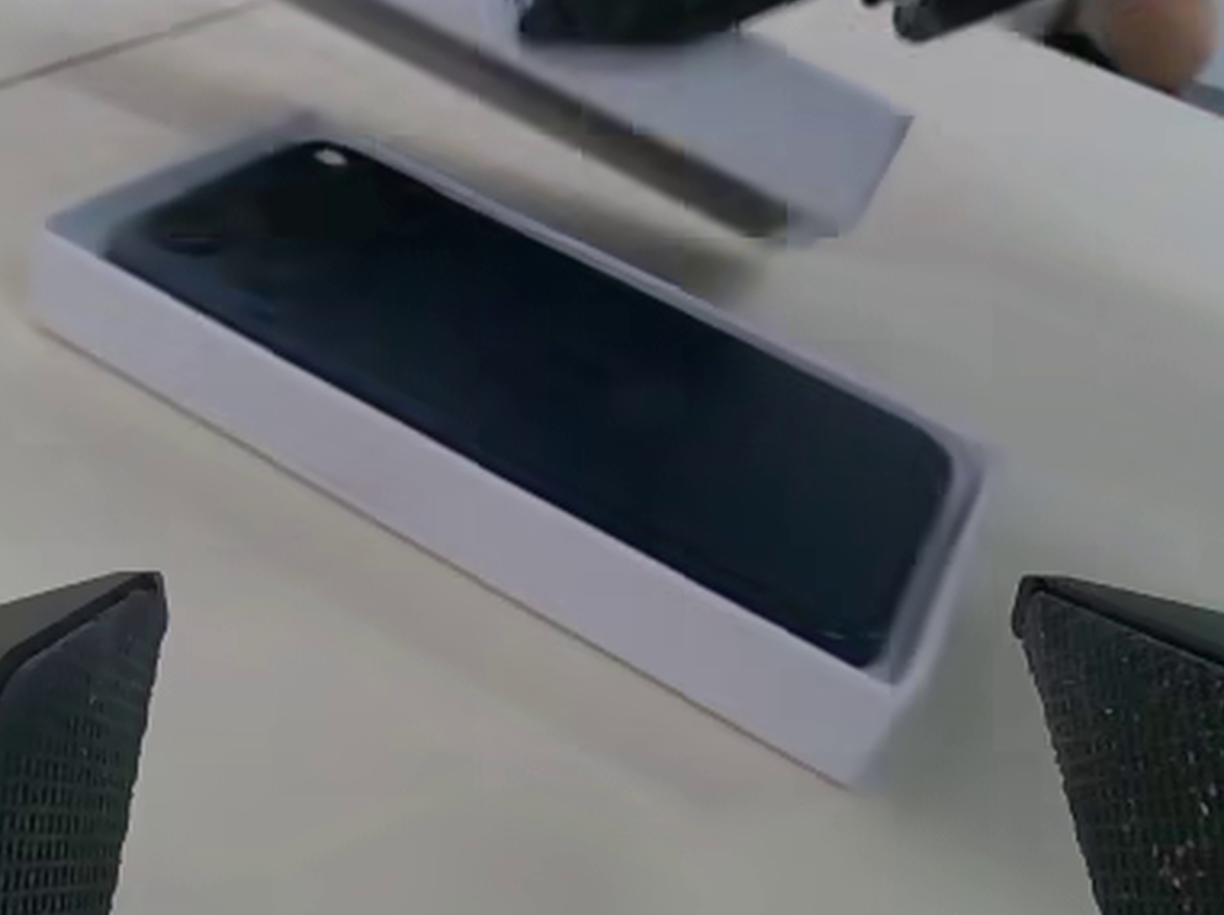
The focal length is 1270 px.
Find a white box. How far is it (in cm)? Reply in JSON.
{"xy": [804, 701], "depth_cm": 19.8}
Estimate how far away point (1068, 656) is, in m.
0.097
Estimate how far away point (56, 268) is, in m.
0.229
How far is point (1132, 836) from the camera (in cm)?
8.6
